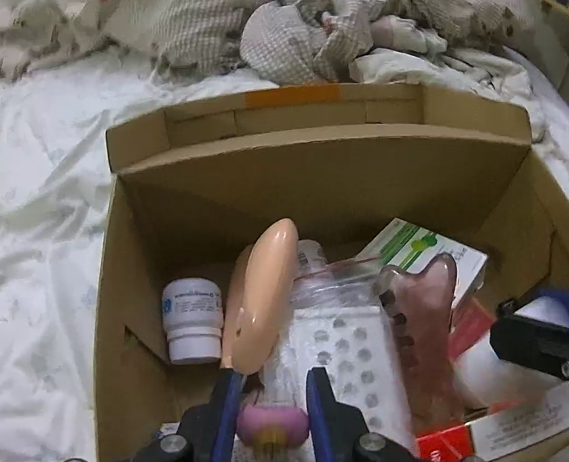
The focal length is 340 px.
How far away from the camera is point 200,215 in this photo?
0.693 feet

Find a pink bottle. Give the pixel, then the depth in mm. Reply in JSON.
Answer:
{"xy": [272, 428], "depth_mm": 94}

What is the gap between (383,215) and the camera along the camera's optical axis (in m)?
0.245

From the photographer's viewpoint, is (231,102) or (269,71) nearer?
(231,102)

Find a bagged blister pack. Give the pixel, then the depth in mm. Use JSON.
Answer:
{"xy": [337, 342], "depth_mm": 170}

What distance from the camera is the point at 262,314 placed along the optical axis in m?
0.168

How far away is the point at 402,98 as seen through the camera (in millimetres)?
354

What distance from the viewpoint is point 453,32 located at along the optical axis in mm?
460

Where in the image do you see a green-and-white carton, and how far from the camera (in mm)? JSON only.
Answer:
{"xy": [425, 249], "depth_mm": 218}

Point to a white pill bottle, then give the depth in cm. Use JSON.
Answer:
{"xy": [192, 320], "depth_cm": 19.0}

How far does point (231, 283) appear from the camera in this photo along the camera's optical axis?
0.224m

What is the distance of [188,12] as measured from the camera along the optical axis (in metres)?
0.403

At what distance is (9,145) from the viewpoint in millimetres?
406

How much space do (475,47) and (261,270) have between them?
2.011 feet

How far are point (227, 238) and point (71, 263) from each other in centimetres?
15.1

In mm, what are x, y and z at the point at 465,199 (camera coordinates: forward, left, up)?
(243, -143, 30)

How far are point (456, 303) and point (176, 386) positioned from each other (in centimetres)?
18.2

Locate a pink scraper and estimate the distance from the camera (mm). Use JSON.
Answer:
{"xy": [420, 309], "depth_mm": 180}

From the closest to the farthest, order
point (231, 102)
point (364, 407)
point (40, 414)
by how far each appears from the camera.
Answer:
1. point (364, 407)
2. point (40, 414)
3. point (231, 102)

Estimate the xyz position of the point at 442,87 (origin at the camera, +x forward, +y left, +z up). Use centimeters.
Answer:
(32.4, -17.1, 16.4)

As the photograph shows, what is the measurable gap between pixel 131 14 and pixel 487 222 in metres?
0.609

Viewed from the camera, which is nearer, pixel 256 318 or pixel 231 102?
pixel 256 318

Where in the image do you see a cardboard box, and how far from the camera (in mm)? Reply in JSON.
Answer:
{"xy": [315, 144], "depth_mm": 186}
